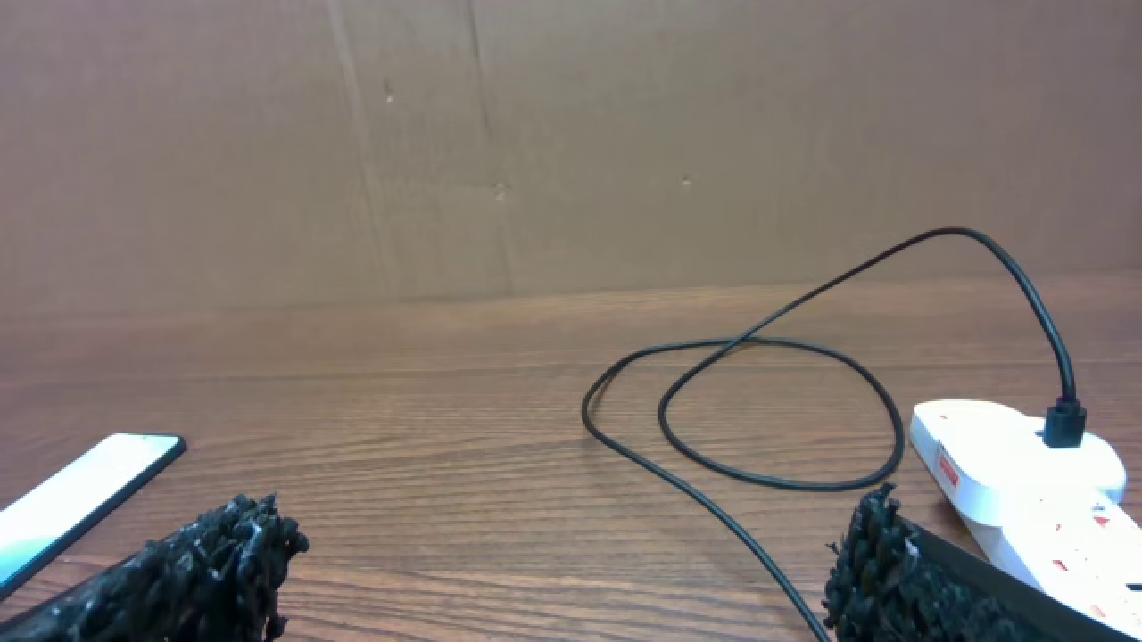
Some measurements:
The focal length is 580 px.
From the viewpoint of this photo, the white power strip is 10 inches away.
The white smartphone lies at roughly 15 inches from the camera.
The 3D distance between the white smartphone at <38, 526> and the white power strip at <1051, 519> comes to 23 inches.
